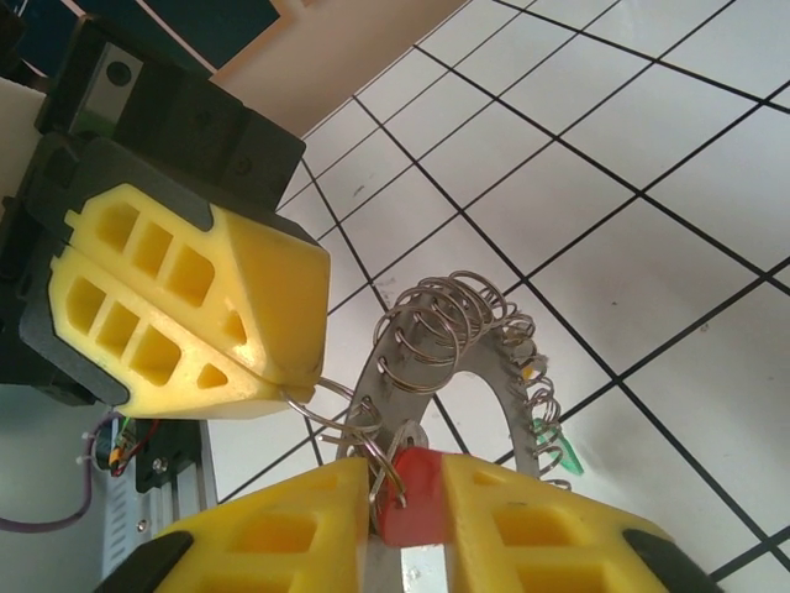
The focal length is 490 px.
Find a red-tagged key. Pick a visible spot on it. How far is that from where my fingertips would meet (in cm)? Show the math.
Where the fingertips would meet: at (405, 481), depth ≈ 9.3 cm
Red-tagged key: at (417, 497), depth ≈ 10.7 cm
Ahead = object depth − fingertip depth = 10.7 − 9.3 = 1.4 cm
Right of the fingertips ≈ 0.3 cm
Down from the fingertips ≈ 0.9 cm
Total distance = √(ahead² + right² + down²) = √(1.4² + 0.3² + 0.9²) = 1.7 cm
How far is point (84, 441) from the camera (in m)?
0.52
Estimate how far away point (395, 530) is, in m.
0.10
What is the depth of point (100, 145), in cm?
10.8
